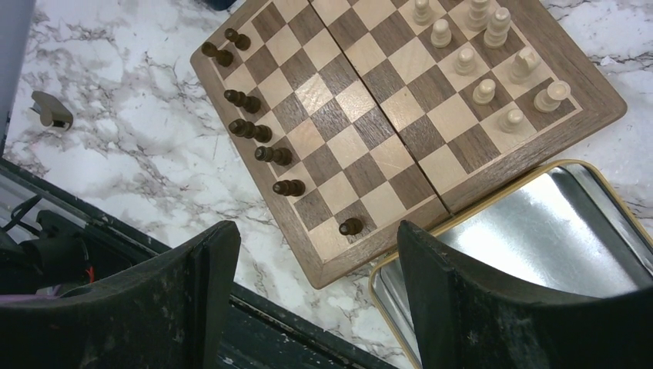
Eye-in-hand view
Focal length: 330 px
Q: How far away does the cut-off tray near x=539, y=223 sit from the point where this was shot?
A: 27.1 cm.
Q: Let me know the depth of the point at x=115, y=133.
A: 44.3 cm.
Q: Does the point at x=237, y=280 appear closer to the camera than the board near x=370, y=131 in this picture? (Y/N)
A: N.
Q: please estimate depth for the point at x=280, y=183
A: 28.8 cm.
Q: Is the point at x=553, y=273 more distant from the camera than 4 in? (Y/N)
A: Y.
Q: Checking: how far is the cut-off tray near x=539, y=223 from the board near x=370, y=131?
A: 15.9 cm.
